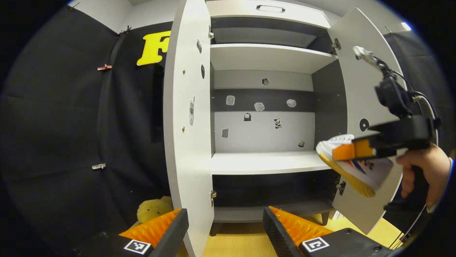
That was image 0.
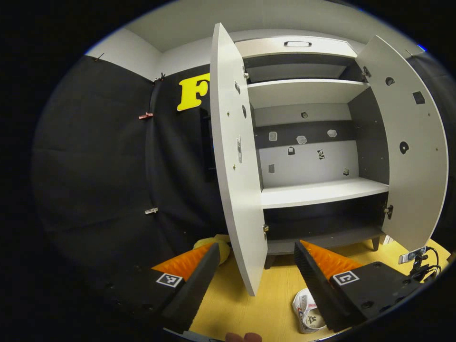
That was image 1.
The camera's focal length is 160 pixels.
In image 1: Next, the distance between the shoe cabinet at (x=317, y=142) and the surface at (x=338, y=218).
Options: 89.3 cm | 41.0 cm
41.0 cm
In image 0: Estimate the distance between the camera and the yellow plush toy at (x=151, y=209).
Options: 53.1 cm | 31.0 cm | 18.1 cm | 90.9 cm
53.1 cm
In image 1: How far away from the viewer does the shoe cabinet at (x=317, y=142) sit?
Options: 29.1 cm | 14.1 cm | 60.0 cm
60.0 cm
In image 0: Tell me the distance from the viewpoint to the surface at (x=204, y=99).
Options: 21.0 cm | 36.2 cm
36.2 cm
